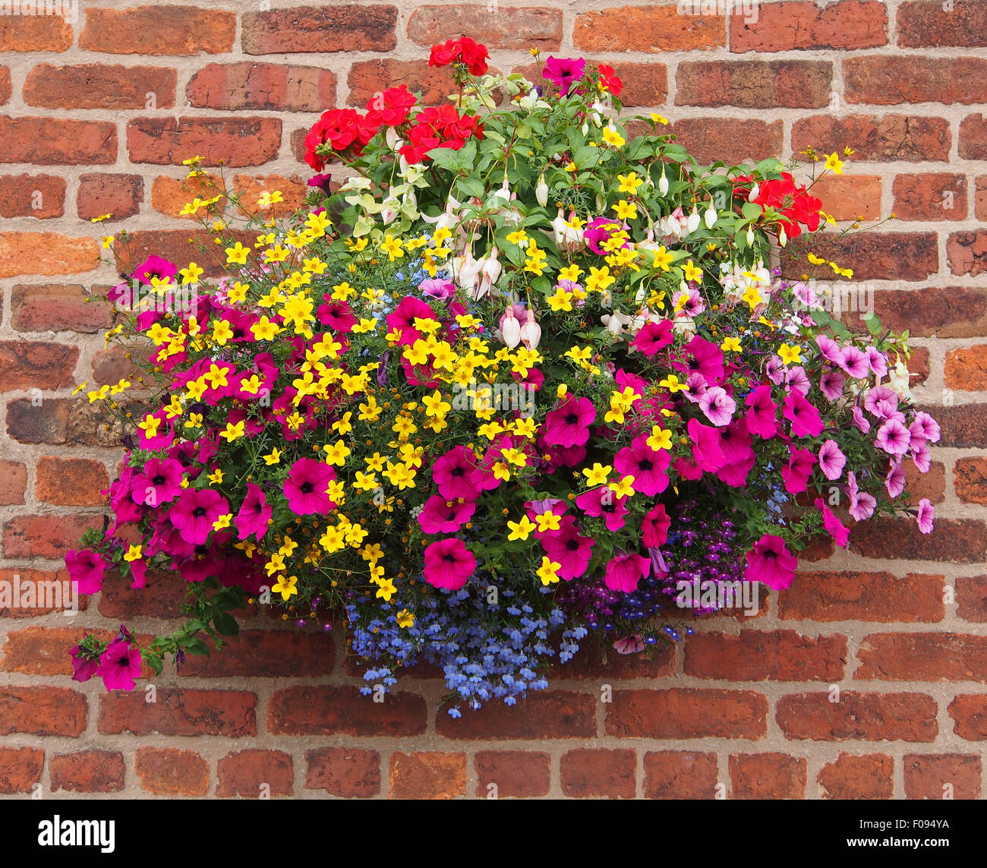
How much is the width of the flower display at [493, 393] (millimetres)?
It's about 943 mm across.
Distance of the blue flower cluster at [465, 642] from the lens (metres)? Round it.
1.57 m, roughly.
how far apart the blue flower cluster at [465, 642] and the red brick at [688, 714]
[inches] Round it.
Straight line: 14 in.
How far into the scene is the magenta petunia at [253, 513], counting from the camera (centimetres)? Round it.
Roughly 144 cm.
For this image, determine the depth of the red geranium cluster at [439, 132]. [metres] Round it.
Approximately 1.61 m.
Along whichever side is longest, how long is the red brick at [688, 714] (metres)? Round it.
Maybe 0.21 m.
